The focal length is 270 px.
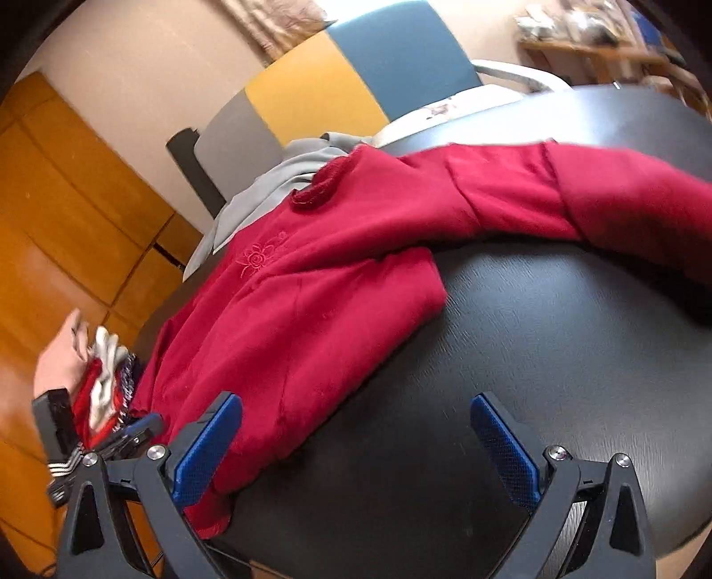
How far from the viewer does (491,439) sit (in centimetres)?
8.7

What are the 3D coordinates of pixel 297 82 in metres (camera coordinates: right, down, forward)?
(-0.205, -0.806, 0.696)

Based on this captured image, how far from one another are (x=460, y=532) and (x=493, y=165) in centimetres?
28.6

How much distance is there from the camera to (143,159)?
1053 millimetres

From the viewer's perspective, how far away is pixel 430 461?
0.13 metres

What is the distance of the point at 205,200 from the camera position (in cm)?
112.0

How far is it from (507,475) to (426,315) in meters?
0.12

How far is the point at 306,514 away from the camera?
0.15m

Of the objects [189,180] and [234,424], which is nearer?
[234,424]

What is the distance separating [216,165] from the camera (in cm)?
95.1

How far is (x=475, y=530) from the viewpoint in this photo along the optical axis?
9.5cm

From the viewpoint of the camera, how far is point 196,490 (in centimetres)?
6.5

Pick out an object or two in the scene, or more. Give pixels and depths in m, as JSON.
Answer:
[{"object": "dark bench", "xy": [534, 356], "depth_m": 0.130}]

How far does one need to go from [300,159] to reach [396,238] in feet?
2.45

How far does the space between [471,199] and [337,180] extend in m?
0.20

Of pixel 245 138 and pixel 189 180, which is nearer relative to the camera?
pixel 245 138

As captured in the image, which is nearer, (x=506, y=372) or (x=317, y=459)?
(x=506, y=372)

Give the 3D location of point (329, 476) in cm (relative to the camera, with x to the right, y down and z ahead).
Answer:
(-1.7, 10.9, 15.7)
